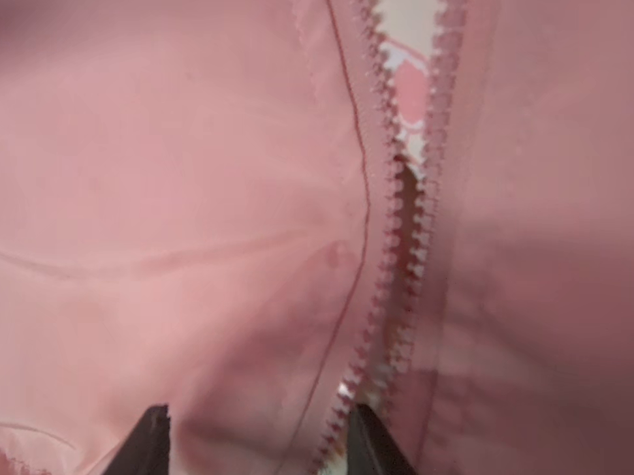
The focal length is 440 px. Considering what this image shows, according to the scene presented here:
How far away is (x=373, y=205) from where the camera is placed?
0.322 ft

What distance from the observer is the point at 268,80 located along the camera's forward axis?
0.312 feet

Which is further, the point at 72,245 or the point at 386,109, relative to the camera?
the point at 72,245

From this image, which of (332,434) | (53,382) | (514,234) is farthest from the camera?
(53,382)

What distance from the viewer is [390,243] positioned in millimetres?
99

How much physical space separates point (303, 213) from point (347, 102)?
0.026 m

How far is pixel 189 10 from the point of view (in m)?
0.095

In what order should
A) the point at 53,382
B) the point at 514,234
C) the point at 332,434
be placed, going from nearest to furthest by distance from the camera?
the point at 514,234 → the point at 332,434 → the point at 53,382

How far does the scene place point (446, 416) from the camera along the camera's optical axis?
0.327ft

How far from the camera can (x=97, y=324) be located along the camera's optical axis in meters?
0.132

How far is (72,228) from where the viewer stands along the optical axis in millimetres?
122

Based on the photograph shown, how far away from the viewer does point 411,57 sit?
0.287 ft

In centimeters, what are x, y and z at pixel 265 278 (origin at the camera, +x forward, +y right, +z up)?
(11.0, -1.3, -0.9)

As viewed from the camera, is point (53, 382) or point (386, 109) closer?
point (386, 109)

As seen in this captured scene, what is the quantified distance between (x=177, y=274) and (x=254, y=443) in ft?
0.140

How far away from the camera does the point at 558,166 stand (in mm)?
80

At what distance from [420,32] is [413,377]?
67 millimetres

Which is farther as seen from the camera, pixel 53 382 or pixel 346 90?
pixel 53 382

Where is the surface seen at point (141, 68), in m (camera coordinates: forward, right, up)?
(0.103, -0.045, 0.040)

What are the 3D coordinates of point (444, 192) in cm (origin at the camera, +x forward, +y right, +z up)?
(9.1, 2.5, 0.9)

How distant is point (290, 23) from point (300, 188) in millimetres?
34

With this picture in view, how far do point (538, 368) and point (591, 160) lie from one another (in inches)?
1.44
